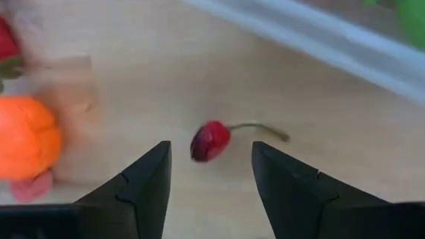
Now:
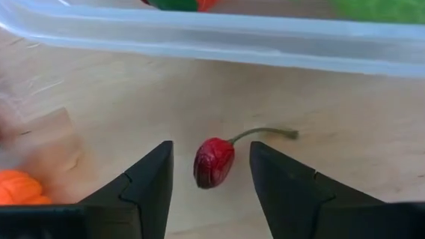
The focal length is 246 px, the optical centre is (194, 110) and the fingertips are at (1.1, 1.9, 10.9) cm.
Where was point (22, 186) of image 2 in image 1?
[38, 115]
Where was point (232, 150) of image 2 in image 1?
[229, 136]
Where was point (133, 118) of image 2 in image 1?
[148, 83]
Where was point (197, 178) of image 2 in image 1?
[192, 153]
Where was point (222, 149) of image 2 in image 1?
[220, 134]
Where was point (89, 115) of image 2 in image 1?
[109, 69]
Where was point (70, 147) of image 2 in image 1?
[86, 92]
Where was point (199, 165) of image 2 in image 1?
[197, 143]
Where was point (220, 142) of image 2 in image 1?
[220, 128]
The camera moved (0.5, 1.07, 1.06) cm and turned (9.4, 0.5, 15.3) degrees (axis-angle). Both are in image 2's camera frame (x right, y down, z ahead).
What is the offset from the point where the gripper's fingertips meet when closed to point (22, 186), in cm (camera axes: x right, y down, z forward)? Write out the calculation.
In image 1: (38, 115)
Lens distortion: small
With the camera's turn undone = (38, 115) rotated by (-9.4, -0.5, -15.3) degrees = (43, 199)
Parallax in x = 43 - 22 = 21 px
Pixels from centre = 43 - 194 = -151 px
Depth = (focal length × move right - pixels from centre × move ahead) / parallax = (246 × 0.5 - (-151) × 1.06) / 21 = (123 - (-160.06)) / 21 = 283.06 / 21 = 13.5 cm
Right of the camera ≈ -9.6 cm
Down from the camera ≈ 4.2 cm
From the fingertips = (right, down, depth) - fingertips = (-9.6, 4.2, 13.5) - (1.1, 1.9, 10.9) = (-10.7, 2.3, 2.6) cm
Between the fingers? no
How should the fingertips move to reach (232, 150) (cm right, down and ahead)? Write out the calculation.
In image 1: (229, 136)
Lens distortion: small
With the camera's turn undone = (229, 136) rotated by (-9.4, -0.5, -15.3) degrees = (239, 167)
Parallax in y = 167 - 150 = 17 px
Pixels from centre = 167 - 110 = 57 px
Depth = (focal length × move down - pixels from centre × move ahead) / parallax = (246 × 1.07 - 57 × 1.06) / 17 = (263.22 - 60.42) / 17 = 202.8 / 17 = 11.9 cm
Right of the camera = (x - centre x) × depth / focal length = (232 - 194) × 11.9 / 246 = 1.8 cm
Down from the camera = (y - centre y) × depth / focal length = (150 - 110) × 11.9 / 246 = 1.9 cm
From the fingertips = (right, down, depth) - fingertips = (1.8, 1.9, 11.9) - (1.1, 1.9, 10.9) = (0.7, 0.0, 1.0) cm
Between the fingers? maybe
